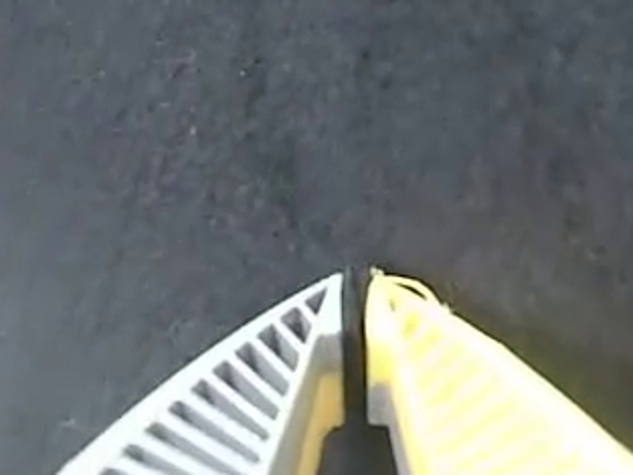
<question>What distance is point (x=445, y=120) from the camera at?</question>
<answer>13.9 centimetres</answer>
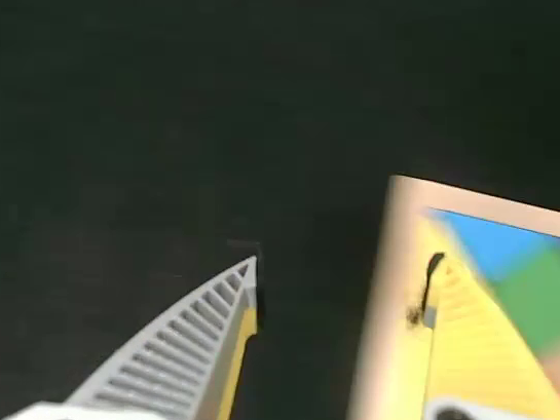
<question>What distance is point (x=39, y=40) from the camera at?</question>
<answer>17.2 centimetres</answer>
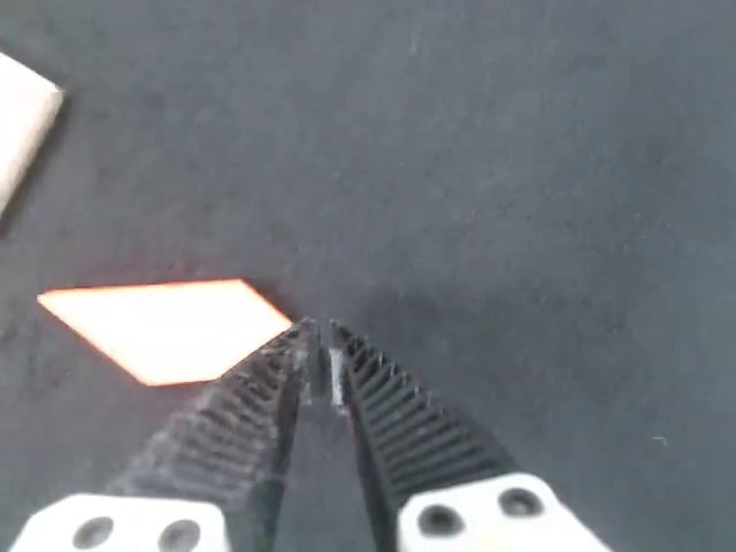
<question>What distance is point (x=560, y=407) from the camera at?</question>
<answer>16.0 centimetres</answer>
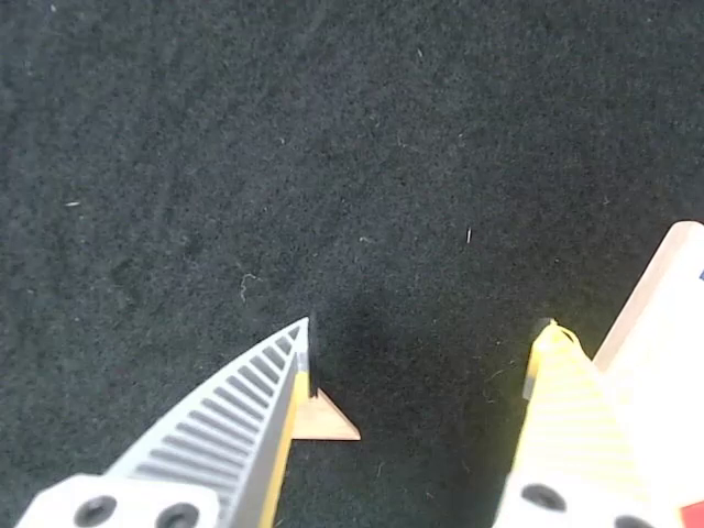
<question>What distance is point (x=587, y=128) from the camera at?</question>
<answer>15.3 centimetres</answer>
